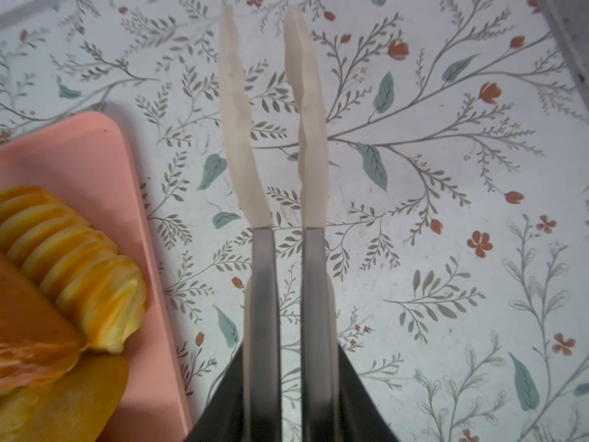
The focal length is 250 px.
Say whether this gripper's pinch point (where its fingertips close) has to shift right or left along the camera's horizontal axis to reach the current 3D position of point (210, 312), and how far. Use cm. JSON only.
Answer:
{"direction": "left", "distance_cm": 6.4}

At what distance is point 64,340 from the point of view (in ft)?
0.478

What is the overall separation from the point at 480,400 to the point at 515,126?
0.185m

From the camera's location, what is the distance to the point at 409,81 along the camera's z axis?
7.57 inches

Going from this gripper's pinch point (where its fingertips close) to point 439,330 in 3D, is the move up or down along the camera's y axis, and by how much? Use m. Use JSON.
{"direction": "down", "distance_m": 0.025}

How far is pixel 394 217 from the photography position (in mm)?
187

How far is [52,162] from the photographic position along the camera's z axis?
0.699ft

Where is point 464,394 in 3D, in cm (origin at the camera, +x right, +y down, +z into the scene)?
(11.7, 11.2, 17.5)

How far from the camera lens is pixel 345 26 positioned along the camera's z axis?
200mm

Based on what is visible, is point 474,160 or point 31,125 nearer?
point 474,160

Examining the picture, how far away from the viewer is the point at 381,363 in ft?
0.594

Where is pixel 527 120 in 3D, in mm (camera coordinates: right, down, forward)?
(172, -70, 182)

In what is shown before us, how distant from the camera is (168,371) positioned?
7.54 inches

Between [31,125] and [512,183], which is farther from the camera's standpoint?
[31,125]

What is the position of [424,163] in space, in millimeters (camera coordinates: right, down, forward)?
(98, -41, 187)

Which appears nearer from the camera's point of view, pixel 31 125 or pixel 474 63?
pixel 474 63

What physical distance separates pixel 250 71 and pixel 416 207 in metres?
0.169

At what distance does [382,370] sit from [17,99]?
38.8cm

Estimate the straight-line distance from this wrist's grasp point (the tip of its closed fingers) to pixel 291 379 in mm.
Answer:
110

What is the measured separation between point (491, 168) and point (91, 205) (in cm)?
32.0

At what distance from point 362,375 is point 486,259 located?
0.388 ft

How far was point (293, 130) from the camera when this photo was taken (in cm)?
19.9

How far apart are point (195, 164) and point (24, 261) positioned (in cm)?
12.7

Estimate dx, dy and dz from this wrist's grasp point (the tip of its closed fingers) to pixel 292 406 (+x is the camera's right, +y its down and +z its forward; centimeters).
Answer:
(0.0, 7.9, 9.0)

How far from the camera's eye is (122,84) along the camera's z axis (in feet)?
0.709
